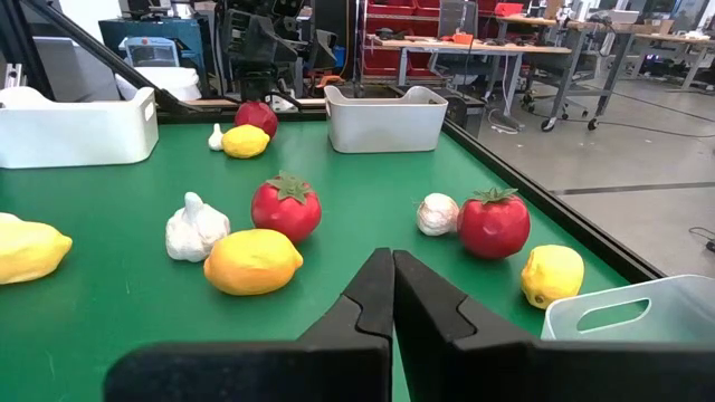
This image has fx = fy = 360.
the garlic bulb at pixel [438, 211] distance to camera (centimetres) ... 37.9
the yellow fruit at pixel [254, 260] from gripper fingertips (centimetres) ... 20.3
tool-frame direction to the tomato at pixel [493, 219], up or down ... down
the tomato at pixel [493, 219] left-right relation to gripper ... right
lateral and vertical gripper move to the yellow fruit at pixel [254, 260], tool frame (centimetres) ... left 9.3, down 8.9
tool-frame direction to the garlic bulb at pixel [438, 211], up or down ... down
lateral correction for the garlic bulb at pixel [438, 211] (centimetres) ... right 7.3
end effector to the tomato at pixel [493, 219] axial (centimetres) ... 21.1
